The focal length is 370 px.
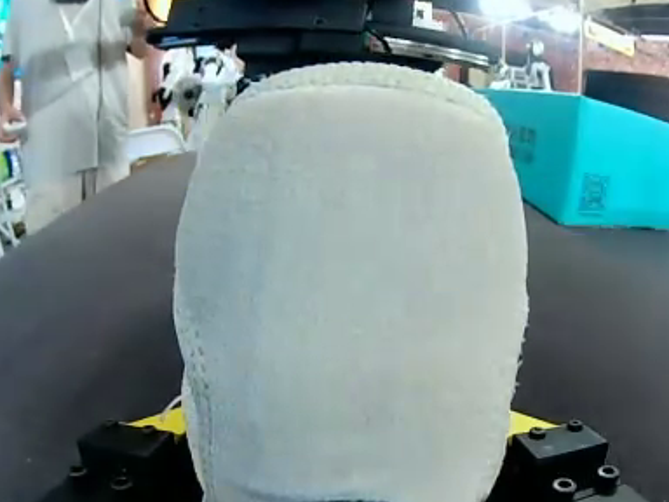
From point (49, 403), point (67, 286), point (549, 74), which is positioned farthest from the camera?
point (549, 74)

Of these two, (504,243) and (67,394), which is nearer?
(504,243)

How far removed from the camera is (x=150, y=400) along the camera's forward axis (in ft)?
0.468

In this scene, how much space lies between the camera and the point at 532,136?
38.5 centimetres

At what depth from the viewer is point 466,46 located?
0.386ft

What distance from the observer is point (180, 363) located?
16.8 cm

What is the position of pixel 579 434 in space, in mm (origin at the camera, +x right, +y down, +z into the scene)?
(59, 43, 66)

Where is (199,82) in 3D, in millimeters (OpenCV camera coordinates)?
(-1202, -1509, 2876)

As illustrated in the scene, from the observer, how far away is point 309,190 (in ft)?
0.183

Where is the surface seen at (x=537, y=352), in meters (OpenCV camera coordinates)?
(0.107, 0.053, 0.167)

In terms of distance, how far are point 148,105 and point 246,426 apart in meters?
5.049

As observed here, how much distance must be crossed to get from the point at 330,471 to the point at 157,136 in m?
1.994

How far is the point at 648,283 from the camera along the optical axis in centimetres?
22.5

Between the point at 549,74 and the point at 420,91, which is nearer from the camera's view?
the point at 420,91

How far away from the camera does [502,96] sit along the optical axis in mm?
449

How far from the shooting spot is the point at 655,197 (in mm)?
323

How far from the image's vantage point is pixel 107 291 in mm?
234

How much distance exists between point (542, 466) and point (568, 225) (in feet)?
1.180

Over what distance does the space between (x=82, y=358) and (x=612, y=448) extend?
26.7 cm

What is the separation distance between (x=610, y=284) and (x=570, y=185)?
13.9 centimetres

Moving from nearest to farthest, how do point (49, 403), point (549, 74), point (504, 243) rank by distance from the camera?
point (504, 243), point (49, 403), point (549, 74)

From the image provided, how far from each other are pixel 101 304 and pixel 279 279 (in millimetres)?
226

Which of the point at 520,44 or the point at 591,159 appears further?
the point at 520,44
